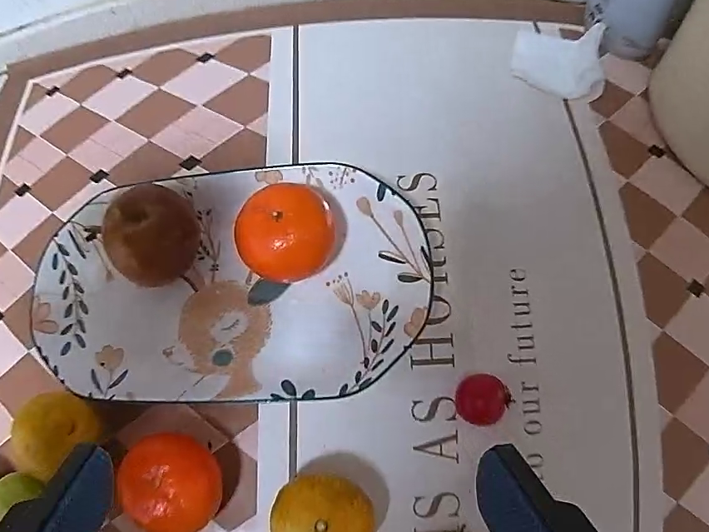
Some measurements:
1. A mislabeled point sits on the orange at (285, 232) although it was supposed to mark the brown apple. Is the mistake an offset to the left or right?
right
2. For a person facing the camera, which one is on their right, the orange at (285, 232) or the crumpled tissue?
the orange
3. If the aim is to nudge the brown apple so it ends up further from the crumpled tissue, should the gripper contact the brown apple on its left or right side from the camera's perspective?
right
